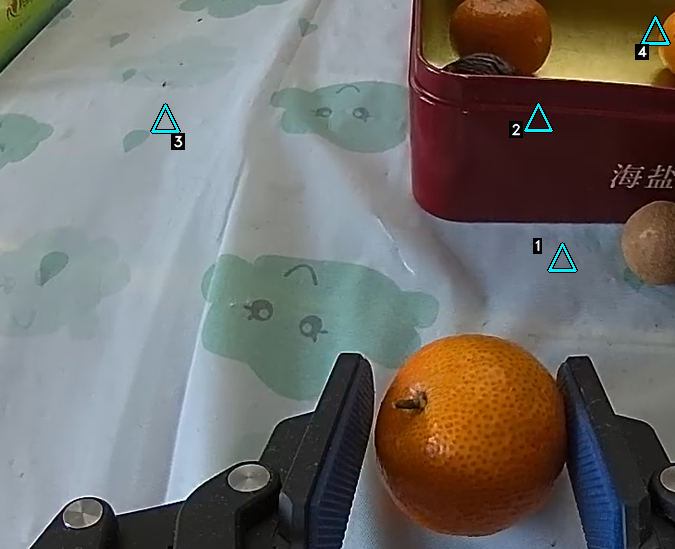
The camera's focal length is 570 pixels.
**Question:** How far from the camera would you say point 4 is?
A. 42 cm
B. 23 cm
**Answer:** B

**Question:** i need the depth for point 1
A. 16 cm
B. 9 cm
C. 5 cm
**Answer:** A

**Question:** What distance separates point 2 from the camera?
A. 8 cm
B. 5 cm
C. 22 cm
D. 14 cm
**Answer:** D

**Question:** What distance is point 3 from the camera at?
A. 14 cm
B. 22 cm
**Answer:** B

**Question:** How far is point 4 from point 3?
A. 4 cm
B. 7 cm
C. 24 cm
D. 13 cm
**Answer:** C

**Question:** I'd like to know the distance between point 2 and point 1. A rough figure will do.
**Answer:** 4 cm

